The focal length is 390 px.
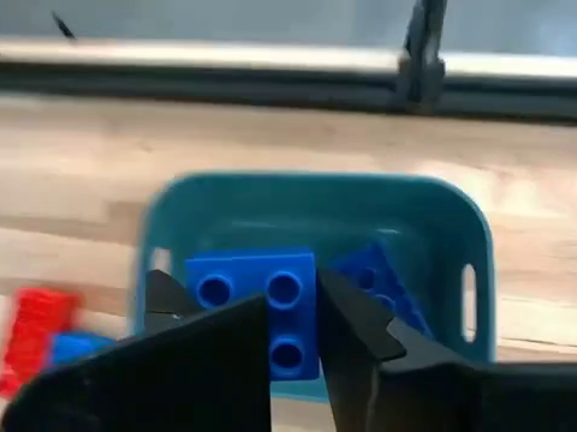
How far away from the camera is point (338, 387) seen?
0.271 ft

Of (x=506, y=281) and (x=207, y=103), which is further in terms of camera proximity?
(x=207, y=103)

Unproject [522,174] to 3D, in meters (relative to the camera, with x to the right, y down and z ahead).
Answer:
(0.131, -0.023, 0.223)

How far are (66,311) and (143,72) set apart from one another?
15.9 cm

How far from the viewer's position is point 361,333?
72 millimetres

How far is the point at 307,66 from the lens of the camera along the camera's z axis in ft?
0.78

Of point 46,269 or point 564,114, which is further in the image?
point 46,269

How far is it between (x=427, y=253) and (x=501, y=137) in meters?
0.08

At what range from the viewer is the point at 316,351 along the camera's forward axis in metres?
0.10

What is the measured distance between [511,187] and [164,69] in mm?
223

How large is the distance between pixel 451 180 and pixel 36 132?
0.915 ft

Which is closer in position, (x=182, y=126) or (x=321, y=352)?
(x=321, y=352)

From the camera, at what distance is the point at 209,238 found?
0.23 meters

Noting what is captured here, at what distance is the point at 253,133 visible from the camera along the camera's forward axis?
0.816ft

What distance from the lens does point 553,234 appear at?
0.21 metres

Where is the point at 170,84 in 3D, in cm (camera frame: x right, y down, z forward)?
(-7.7, -8.5, 25.1)

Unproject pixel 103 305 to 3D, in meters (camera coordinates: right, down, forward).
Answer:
(-0.116, 0.056, 0.242)

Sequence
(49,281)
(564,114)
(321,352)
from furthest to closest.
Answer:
(49,281) > (564,114) > (321,352)

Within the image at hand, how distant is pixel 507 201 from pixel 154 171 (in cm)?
21.4

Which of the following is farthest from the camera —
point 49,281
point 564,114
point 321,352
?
point 49,281

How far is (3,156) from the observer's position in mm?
272

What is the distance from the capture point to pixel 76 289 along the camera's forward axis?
24.6cm
